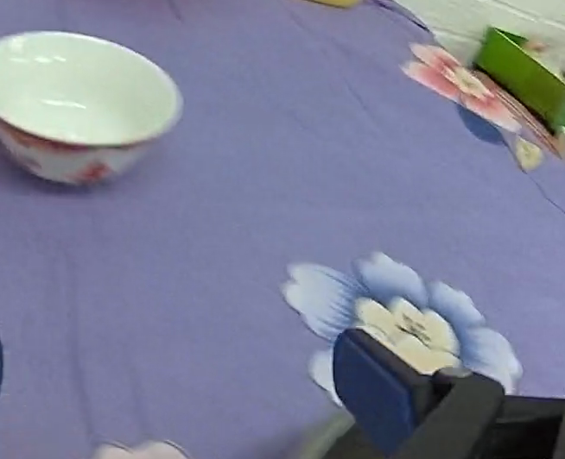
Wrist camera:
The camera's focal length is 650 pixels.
Operator: Check which of the spot at (133, 78) and the spot at (434, 204) is farther from the camera.
Options: the spot at (133, 78) | the spot at (434, 204)
Robot: the spot at (434, 204)
Operator: Check which of the spot at (466, 117) and the spot at (84, 304) is farther from the camera.
Options: the spot at (466, 117) | the spot at (84, 304)
Robot: the spot at (466, 117)
Operator: Check which of the spot at (561, 38) and the spot at (504, 349) is farther from the camera.
Options: the spot at (504, 349) | the spot at (561, 38)
Robot: the spot at (561, 38)
Operator: Judging from the image, how far is the spot at (504, 349) from the spot at (466, 117)?
Options: 461 mm | 282 mm
Robot: 282 mm
Operator: What's the as-the-crow-flies distance from the spot at (84, 304) to the spot at (133, 78)?
Options: 245 mm | 410 mm | 685 mm | 146 mm
Robot: 146 mm
Operator: How far is the spot at (498, 129) from where the picture was taken?
Options: 1638 mm | 582 mm | 977 mm
Robot: 582 mm
Operator: Compute the norm of the vector from the spot at (434, 204) to the spot at (561, 38).
Options: 826 mm | 1502 mm
Robot: 826 mm
